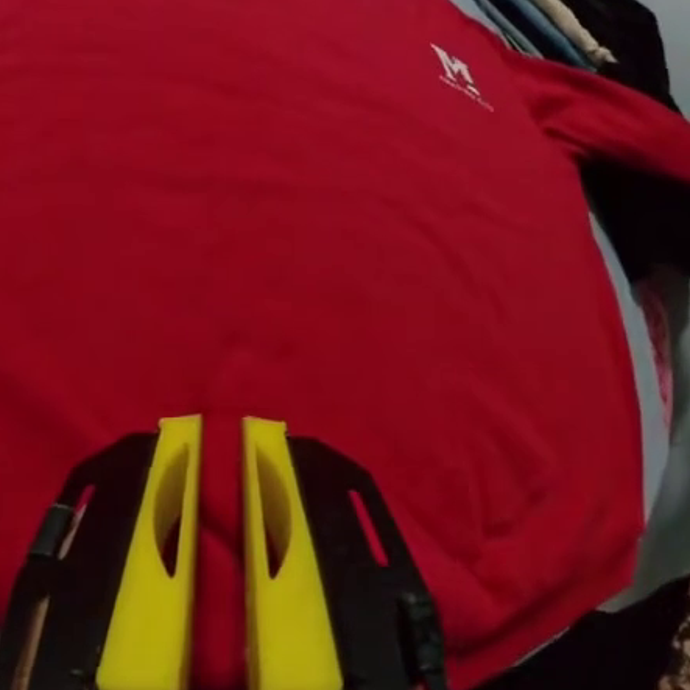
the surface at (x=234, y=109) observed depth	220 millimeters
depth of the surface at (x=3, y=271)	128 millimeters
estimated depth of the surface at (x=140, y=575)	65 millimeters
viewer distance to the surface at (x=563, y=430)	318 millimeters
farthest of the surface at (x=207, y=86) and the surface at (x=524, y=552)	the surface at (x=524, y=552)
